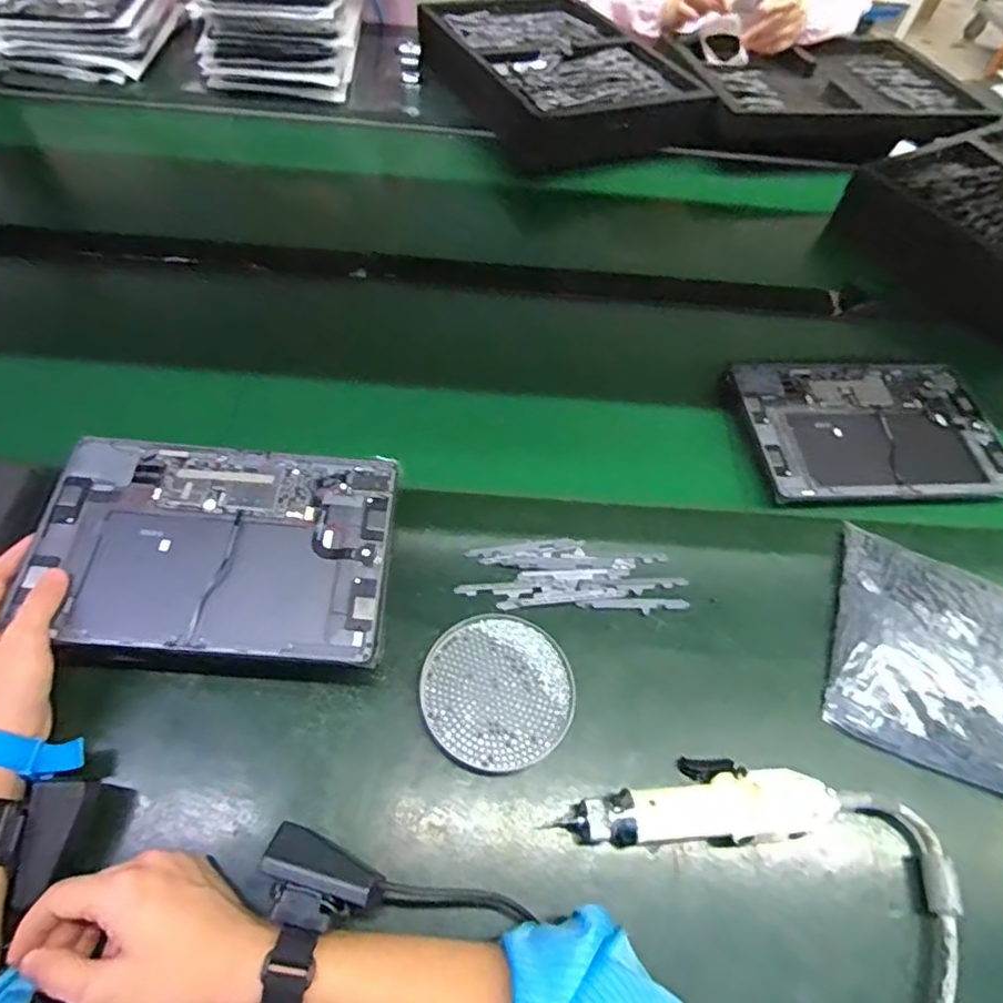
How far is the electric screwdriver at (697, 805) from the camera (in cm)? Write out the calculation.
Opposite edges: (544, 824), (833, 818)
Actual size parallel to the image plane ≈ 20.5 cm
Size in the image = √((833 - 544)² + (824 - 818)²) = 289 px
Focal length ≈ 640 px
Depth = focal length · actual size / size in the image = 640 · 20.5 / 289 = 45.4 cm
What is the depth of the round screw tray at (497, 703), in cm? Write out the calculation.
Opposite edges: (497, 613), (497, 774)
Actual size parallel to the image plane ≈ 12.4 cm
Size in the image = 774 - 613 = 161 px
Depth = focal length · actual size / size in the image = 640 · 12.4 / 161 = 49.3 cm
